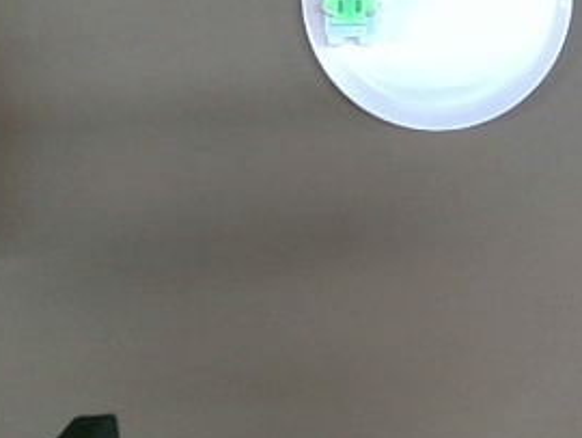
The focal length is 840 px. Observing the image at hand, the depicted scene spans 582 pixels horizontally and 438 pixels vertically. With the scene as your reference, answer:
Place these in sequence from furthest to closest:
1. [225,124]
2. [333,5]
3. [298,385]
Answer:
[298,385] → [225,124] → [333,5]

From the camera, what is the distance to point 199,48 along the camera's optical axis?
601 millimetres

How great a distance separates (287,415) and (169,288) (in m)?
0.134

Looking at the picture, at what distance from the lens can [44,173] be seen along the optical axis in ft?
2.126

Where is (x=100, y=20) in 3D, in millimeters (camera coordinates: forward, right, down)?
(608, -134, -142)

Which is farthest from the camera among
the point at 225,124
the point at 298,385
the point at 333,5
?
the point at 298,385

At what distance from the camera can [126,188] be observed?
64.0 centimetres

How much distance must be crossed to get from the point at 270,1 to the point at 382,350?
0.272m

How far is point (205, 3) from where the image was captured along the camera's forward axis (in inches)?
23.29

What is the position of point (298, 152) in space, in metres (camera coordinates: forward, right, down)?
(0.610, 0.006, -0.049)

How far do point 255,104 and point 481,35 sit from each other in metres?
0.169

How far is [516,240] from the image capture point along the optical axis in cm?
60.0

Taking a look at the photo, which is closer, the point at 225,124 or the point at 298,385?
the point at 225,124

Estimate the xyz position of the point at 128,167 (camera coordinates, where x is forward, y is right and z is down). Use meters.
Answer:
(0.636, -0.117, -0.039)

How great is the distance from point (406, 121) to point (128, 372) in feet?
0.957

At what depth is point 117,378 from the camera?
2.244 ft

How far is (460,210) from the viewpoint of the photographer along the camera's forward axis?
601 mm

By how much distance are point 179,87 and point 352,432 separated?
29.3 cm

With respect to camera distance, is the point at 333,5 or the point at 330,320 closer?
the point at 333,5

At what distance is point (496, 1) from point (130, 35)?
26.1 centimetres

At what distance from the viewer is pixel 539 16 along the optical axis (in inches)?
21.56

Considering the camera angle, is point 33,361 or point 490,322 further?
point 33,361

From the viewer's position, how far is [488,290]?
0.614 m
